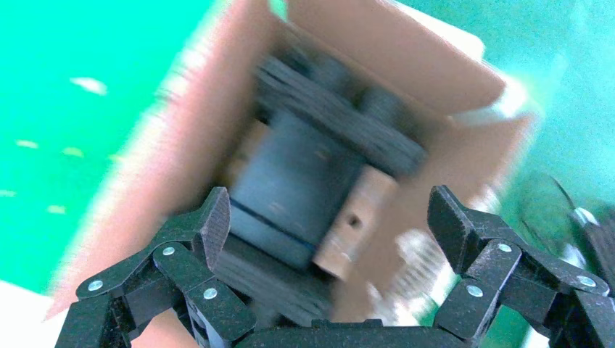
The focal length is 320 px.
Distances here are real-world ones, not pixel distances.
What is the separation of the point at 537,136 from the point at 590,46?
5.33 inches

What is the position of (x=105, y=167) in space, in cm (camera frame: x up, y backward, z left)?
(1.4, -41.7, 27.1)

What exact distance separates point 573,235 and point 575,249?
0.021m

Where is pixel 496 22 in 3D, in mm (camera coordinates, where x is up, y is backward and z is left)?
(205, -415, -248)

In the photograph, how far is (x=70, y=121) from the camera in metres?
0.409

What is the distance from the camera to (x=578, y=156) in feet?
1.417

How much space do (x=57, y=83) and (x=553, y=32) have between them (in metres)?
0.653

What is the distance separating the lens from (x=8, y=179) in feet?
1.355

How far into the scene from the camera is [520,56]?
42.0 cm

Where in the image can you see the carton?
(391, 51)

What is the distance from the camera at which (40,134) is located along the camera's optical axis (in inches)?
16.11

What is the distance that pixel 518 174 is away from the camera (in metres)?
0.433

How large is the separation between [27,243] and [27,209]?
47 mm

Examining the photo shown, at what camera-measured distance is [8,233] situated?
1.379 ft

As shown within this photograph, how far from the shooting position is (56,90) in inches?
15.92
